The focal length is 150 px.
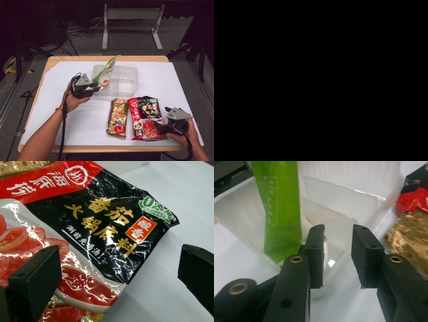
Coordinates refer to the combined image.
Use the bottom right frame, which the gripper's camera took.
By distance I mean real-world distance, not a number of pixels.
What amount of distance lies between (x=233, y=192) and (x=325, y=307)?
0.168m

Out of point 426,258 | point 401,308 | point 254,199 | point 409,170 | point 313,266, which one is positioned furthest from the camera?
point 409,170

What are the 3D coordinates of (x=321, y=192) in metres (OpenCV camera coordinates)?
(0.001, -0.078, 0.231)

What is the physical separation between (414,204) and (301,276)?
0.696 ft

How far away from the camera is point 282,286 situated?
0.061 meters

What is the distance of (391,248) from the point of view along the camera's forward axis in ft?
0.583

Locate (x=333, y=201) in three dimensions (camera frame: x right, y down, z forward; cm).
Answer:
(2.0, -6.2, 22.7)

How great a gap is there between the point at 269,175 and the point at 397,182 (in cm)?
20.3

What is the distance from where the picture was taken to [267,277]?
202mm

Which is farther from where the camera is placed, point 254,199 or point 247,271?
point 247,271

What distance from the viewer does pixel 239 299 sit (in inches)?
2.27

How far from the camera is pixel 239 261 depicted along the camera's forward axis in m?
0.227

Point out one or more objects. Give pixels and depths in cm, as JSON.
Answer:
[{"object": "tub", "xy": [348, 198], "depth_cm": 20.6}, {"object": "green packet", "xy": [278, 208], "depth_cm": 11.3}, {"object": "gold packet", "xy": [422, 249], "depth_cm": 15.9}]

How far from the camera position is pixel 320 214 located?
18.8 cm

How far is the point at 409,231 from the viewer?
175mm

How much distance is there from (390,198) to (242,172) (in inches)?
89.02

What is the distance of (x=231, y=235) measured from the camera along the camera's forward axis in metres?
0.265

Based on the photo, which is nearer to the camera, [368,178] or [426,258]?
[426,258]
